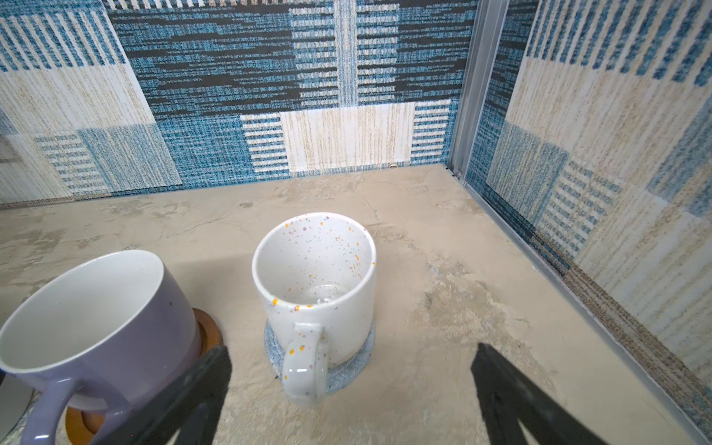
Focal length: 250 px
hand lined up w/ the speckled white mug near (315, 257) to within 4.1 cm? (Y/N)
N
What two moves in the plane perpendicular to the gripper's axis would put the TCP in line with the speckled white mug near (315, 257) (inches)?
The gripper should go 1.5 in left and 2.0 in down.
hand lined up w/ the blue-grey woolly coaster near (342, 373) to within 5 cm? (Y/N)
N
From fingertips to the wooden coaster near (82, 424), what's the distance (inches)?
9.5 in.
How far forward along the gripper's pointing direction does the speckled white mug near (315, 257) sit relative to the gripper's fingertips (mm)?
Roughly 139 mm.
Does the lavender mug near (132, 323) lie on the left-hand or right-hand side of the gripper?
From what I can see, left.
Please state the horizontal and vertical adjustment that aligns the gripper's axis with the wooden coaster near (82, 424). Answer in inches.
Aligning the claw with the wooden coaster near (82, 424) in the end effector's frame takes 8.0 in left and 4.9 in down.
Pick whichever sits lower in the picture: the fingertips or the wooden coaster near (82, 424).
In the picture, the wooden coaster near (82, 424) appears lower than the fingertips.
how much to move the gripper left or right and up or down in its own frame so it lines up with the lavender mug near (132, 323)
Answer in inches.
Aligning the claw with the lavender mug near (132, 323) in the gripper's own frame takes 5.4 in left and 1.4 in down.
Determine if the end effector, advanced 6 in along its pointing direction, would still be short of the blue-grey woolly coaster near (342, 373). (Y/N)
N
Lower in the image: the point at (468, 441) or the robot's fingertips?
In the image, the point at (468, 441) appears lower than the robot's fingertips.
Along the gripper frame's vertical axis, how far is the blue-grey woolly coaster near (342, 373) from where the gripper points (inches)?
Move the gripper 4.6 in down.
